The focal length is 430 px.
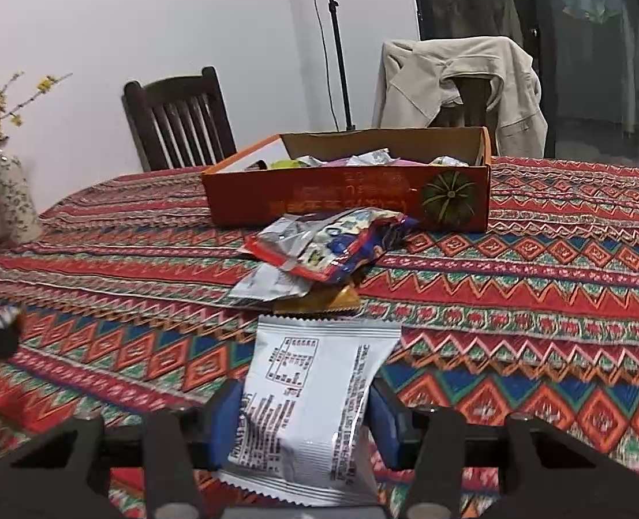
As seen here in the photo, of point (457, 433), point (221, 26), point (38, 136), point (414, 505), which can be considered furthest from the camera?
point (221, 26)

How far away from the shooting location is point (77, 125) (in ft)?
2.784

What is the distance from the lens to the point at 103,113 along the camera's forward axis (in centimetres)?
91.5

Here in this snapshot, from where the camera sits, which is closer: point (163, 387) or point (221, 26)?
point (163, 387)

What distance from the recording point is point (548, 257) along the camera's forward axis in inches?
13.68

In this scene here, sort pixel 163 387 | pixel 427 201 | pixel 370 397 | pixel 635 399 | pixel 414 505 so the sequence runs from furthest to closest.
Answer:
pixel 427 201 → pixel 163 387 → pixel 635 399 → pixel 370 397 → pixel 414 505

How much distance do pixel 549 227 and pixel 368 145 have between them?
311 millimetres

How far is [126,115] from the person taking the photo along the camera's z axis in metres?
0.991

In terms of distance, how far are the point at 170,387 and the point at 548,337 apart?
253mm

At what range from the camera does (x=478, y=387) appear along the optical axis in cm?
22.7

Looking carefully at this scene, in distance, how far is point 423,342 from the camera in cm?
27.1

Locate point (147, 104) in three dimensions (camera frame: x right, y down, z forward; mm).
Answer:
(-439, -408, 999)

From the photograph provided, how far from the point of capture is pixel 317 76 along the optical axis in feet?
6.404

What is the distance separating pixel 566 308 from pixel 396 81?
1141mm

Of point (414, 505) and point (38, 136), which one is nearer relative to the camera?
point (414, 505)

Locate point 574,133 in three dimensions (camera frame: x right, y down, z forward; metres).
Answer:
(1.333, -0.679, 1.895)

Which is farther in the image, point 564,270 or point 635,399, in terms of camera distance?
point 564,270

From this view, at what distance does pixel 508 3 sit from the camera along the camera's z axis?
6.311 feet

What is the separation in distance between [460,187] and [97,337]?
0.358m

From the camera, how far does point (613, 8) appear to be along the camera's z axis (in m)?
1.628

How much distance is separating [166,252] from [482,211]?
344 millimetres

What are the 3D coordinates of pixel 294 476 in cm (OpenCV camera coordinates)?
(-0.7, 6.6, 12.0)

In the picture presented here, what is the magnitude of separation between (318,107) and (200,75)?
34.23 inches
